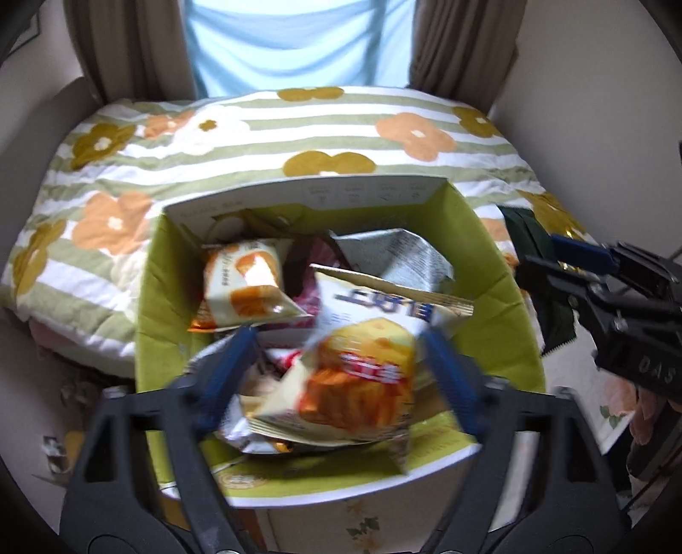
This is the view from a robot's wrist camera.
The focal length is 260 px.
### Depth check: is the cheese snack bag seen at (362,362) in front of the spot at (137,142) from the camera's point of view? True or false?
true

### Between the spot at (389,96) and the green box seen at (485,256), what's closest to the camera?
the green box seen at (485,256)

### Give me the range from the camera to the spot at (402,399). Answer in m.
approx. 0.125 m

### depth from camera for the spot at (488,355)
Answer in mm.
approx. 221 mm

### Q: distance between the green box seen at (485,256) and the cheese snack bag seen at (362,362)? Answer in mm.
approx. 170 mm

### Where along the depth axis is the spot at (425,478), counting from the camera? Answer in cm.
approx. 11.4 cm

